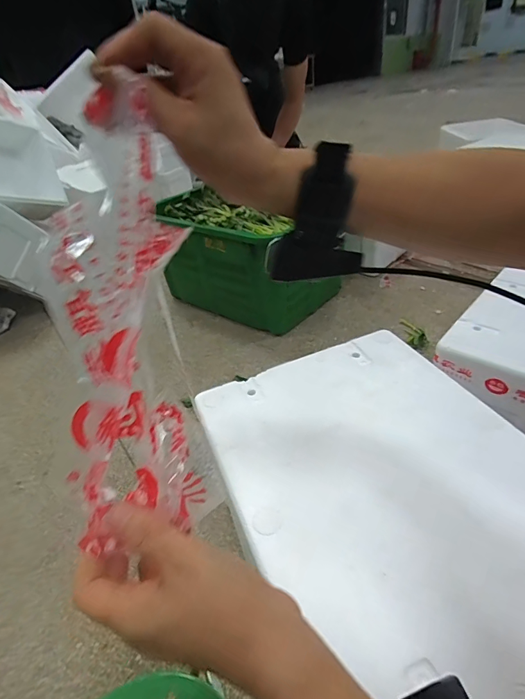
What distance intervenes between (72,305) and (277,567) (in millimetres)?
379

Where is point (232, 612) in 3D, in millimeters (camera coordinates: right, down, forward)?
(-14, 124, 187)

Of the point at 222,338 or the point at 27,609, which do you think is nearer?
the point at 27,609

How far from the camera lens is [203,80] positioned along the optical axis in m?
0.24

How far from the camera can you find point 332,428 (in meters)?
0.63

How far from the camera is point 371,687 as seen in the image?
1.227ft

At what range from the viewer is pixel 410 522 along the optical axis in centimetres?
49.7

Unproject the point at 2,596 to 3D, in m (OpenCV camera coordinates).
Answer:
(-0.492, 0.468, 0.754)

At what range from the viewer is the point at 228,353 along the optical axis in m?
1.31

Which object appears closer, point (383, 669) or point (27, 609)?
point (383, 669)

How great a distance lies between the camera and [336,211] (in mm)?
278

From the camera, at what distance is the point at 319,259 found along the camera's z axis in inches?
12.03

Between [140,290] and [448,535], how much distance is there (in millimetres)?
459

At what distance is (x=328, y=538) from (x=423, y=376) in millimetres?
346

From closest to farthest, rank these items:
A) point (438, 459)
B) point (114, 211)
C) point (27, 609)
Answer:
1. point (114, 211)
2. point (438, 459)
3. point (27, 609)

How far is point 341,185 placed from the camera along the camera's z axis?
26.6 cm

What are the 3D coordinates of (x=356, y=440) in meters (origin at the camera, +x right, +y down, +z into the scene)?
(0.145, 0.140, 0.614)

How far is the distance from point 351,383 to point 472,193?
0.48 meters

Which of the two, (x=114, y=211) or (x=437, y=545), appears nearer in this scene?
(x=114, y=211)

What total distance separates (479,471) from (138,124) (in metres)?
0.57

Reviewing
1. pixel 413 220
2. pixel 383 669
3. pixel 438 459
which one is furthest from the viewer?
pixel 438 459

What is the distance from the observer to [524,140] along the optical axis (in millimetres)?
2130

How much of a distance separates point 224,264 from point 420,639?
1.17 metres
